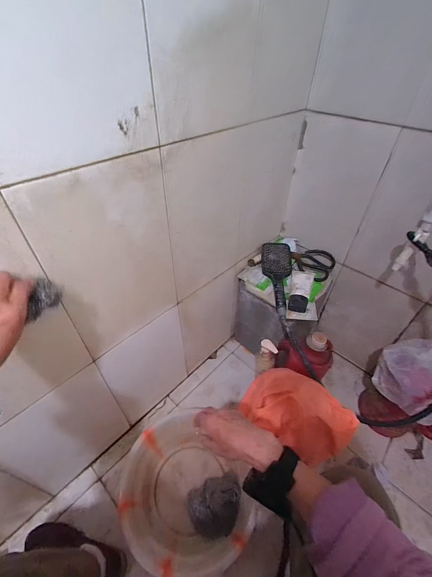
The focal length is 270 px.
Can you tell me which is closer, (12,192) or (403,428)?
(12,192)

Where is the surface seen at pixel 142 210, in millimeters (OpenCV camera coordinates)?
(-136, -144, 494)

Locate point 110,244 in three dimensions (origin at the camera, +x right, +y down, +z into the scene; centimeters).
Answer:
(-19.1, -7.9, 48.3)

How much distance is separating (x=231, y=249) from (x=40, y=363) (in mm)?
537

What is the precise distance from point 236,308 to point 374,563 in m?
0.732

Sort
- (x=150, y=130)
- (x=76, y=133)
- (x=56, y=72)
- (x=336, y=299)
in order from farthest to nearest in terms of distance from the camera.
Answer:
(x=336, y=299)
(x=150, y=130)
(x=76, y=133)
(x=56, y=72)

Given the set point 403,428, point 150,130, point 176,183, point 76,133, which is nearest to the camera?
point 76,133

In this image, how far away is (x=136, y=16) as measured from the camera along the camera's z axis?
0.344 metres

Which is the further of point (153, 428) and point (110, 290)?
point (153, 428)

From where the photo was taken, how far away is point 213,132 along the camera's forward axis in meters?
0.518

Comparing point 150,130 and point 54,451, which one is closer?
point 150,130

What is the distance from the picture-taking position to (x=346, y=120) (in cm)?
68.2

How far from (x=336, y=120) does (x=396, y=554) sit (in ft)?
2.763

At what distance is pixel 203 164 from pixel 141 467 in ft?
2.557

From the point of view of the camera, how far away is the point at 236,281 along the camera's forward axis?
899 mm

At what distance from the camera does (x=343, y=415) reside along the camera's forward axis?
56.5 centimetres

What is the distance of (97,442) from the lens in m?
0.755

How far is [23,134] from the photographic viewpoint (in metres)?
0.320

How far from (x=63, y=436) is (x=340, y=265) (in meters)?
0.902

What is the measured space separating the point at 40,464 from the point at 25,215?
24.07 inches

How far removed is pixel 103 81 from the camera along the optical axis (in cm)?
35.1

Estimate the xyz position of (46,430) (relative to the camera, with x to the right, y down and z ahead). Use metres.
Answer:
(-0.392, 0.326, 0.617)

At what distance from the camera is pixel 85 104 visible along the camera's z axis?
349 millimetres
